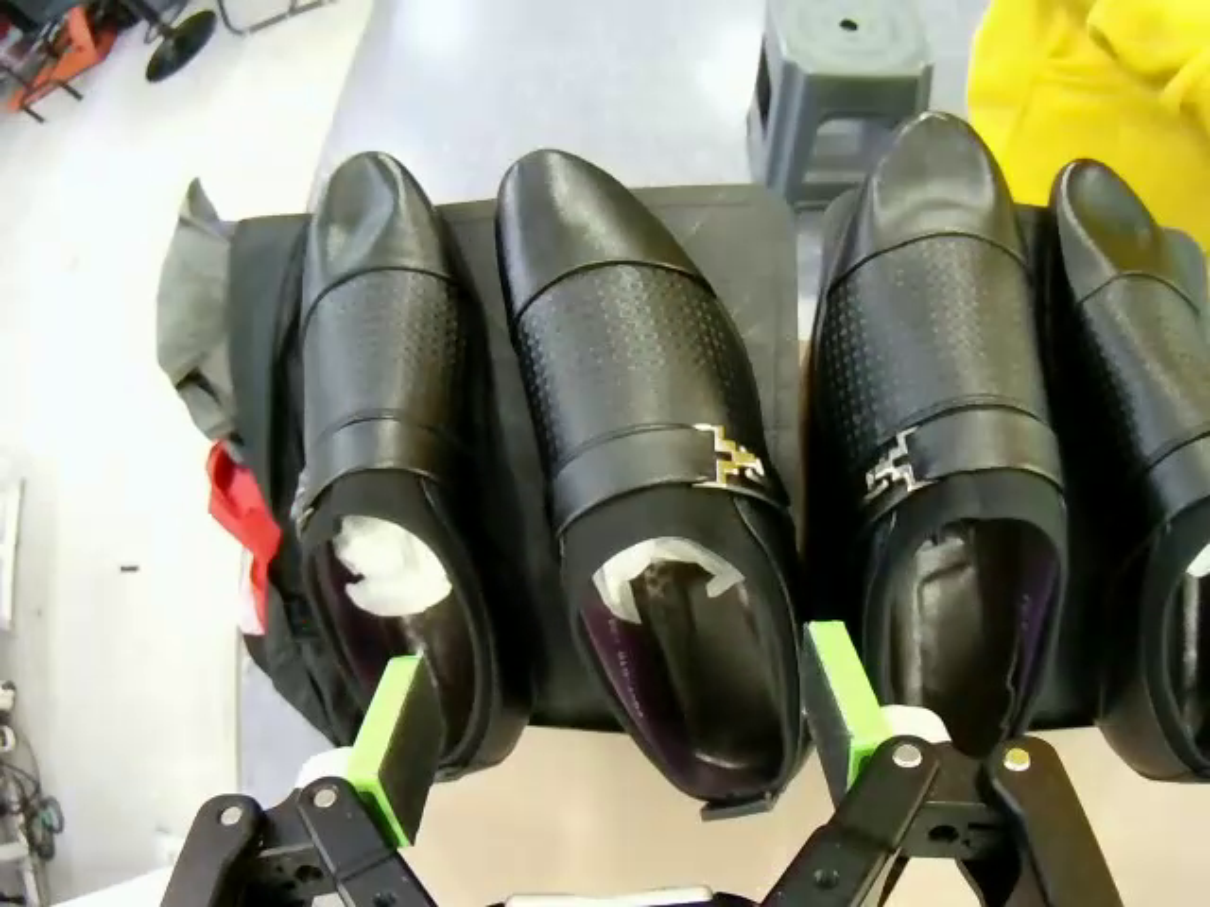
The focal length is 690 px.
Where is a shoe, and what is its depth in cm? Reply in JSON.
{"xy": [670, 514], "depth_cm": 20.6}
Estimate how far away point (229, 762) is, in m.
1.347
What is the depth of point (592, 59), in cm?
154.5
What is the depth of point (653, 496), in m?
0.208
